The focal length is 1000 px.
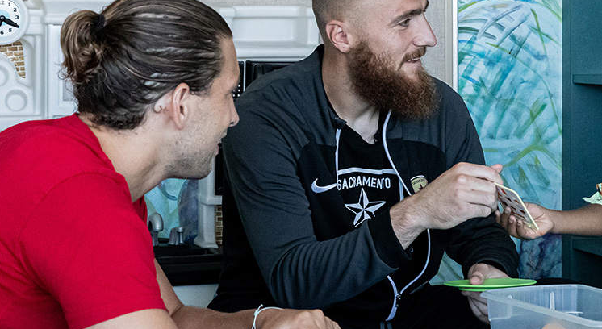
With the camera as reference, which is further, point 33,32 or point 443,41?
point 443,41

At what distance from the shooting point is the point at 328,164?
231 centimetres

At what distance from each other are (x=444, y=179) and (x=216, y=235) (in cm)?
110

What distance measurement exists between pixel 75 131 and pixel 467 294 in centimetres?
106

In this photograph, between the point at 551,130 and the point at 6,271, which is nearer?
the point at 6,271

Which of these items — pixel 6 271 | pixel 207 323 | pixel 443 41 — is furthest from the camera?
pixel 443 41

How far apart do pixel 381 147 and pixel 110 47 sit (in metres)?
1.00

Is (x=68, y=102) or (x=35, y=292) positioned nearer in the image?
(x=35, y=292)

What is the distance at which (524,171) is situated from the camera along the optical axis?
11.2ft

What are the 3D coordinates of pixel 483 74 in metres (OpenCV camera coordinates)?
(0.61, -0.30, 3.34)

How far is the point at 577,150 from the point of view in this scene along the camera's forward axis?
3.38m

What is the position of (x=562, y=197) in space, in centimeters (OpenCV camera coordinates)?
(91, 11, 345)

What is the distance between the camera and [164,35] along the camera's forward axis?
4.82ft

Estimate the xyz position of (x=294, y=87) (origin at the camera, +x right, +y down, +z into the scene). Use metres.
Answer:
(-0.02, -0.18, 2.35)

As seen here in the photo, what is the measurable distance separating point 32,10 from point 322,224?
1041 mm

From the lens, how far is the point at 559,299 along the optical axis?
182cm

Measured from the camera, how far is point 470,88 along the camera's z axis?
10.9ft

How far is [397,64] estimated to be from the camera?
2334mm

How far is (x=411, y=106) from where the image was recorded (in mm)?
2336

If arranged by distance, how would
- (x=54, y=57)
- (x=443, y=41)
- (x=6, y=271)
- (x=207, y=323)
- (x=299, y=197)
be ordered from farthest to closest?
(x=443, y=41) > (x=54, y=57) > (x=299, y=197) > (x=207, y=323) > (x=6, y=271)

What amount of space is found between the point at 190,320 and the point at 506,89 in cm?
188

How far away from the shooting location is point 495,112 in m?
3.36

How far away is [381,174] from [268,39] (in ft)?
2.56
